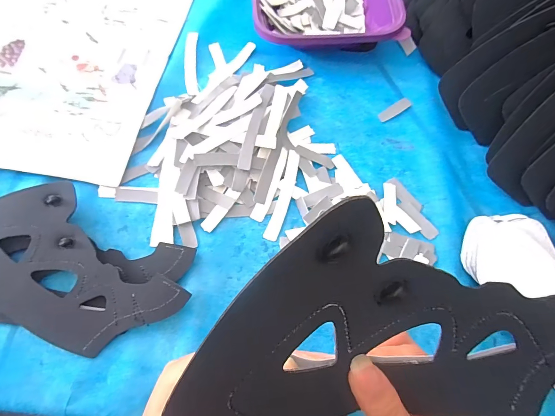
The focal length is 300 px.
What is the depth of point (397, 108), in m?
0.360
